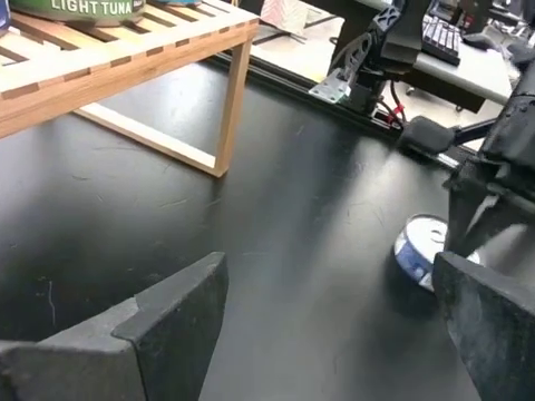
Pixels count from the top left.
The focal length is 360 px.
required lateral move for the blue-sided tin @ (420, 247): Right.
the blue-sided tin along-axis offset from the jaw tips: 0.22 m.
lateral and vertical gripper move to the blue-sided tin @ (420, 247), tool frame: Right: 0.11 m, then down: 0.10 m.
